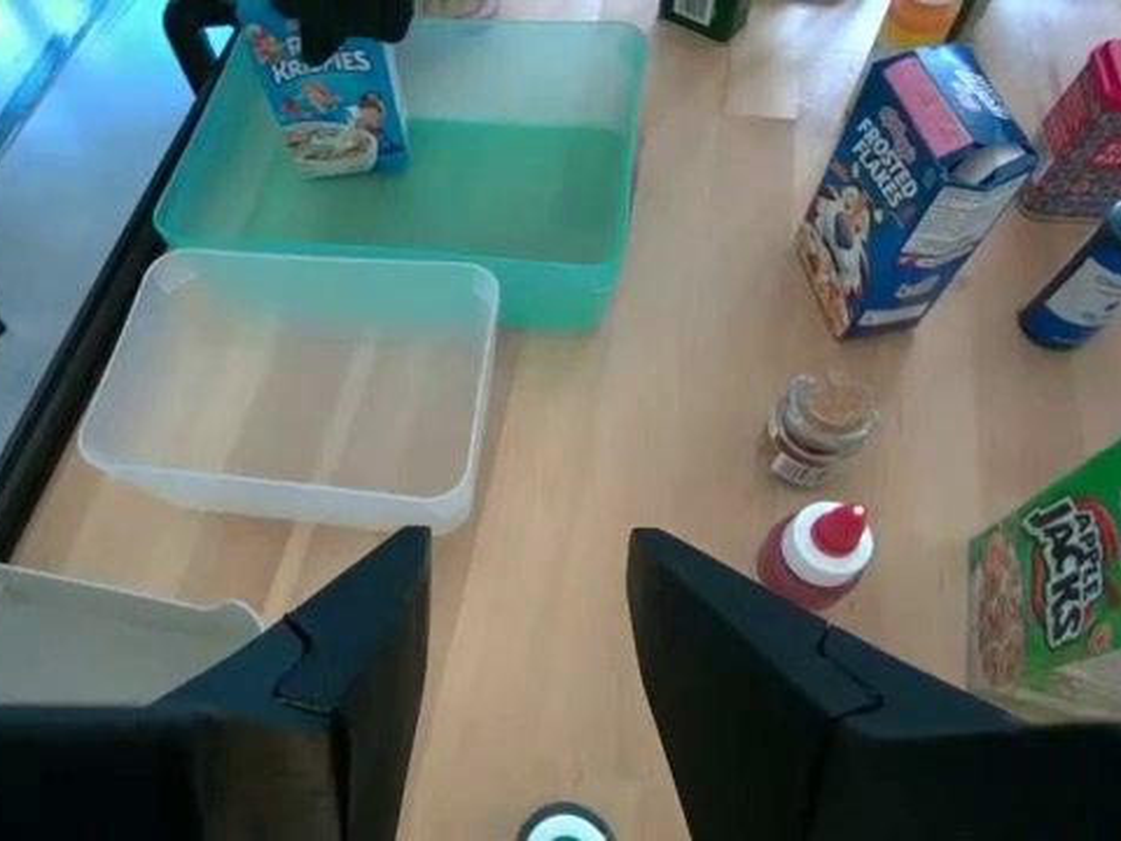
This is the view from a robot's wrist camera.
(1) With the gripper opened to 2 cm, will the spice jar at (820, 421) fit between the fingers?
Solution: No.
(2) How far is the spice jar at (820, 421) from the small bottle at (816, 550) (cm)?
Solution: 8.5
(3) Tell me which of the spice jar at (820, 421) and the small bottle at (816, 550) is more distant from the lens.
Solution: spice jar
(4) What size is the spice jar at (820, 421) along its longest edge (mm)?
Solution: 57
